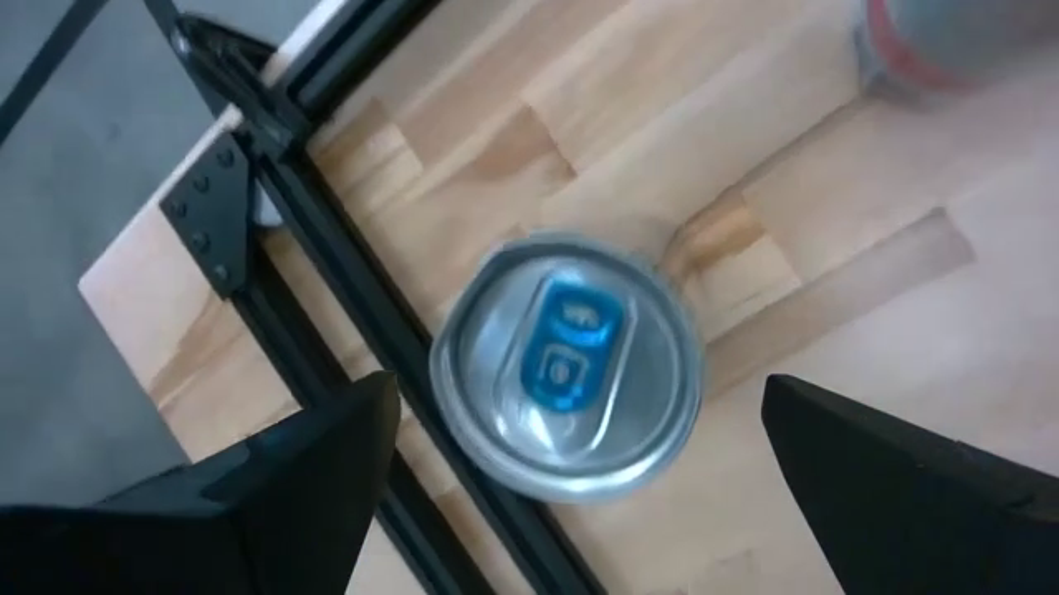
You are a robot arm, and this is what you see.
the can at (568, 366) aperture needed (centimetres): 5
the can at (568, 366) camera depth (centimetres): 10
